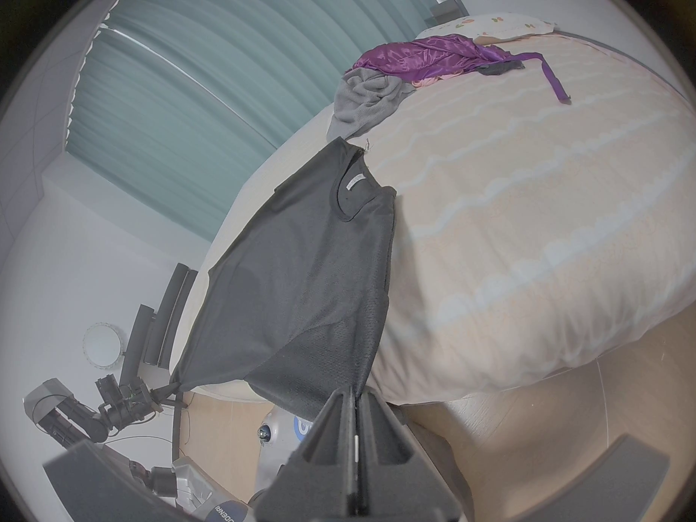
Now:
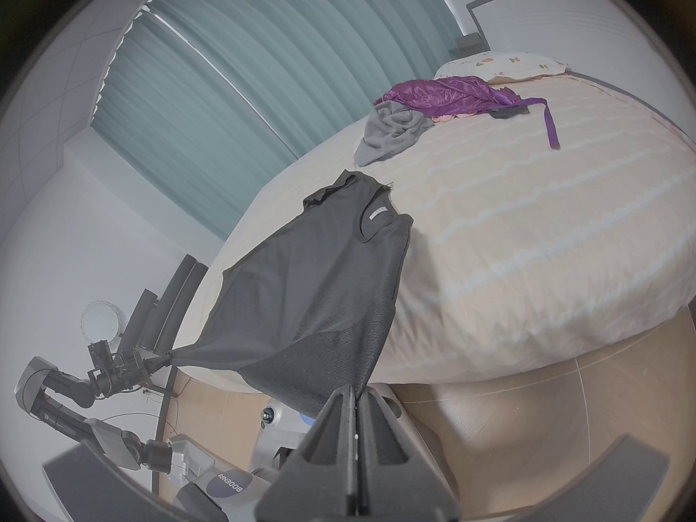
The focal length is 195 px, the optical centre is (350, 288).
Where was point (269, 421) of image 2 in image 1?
[267, 439]
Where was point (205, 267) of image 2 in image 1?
[196, 273]
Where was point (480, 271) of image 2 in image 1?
[498, 274]
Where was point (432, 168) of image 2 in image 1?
[416, 135]
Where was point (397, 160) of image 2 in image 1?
[374, 133]
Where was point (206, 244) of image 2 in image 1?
[196, 249]
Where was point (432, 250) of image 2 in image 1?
[425, 242]
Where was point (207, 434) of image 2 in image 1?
[218, 443]
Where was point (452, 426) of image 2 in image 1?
[463, 428]
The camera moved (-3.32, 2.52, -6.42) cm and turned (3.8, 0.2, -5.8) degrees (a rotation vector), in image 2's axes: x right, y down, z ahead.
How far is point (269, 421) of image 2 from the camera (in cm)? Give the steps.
In image 1: (267, 439)
Lens distortion: too large to triangulate
Depth by eye ≈ 40.7 cm
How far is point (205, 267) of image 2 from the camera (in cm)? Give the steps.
In image 1: (196, 273)
Lens distortion: too large to triangulate
Depth by eye ≈ 209.2 cm
